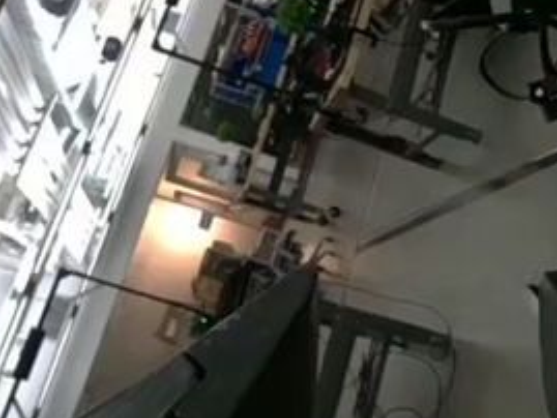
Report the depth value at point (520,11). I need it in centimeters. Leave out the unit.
39.3
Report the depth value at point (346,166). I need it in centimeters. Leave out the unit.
462.2
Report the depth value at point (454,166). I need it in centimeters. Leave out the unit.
354.4
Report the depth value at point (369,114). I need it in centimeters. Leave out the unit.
361.8
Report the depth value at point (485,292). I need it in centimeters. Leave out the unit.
278.4
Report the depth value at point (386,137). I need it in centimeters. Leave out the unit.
374.7
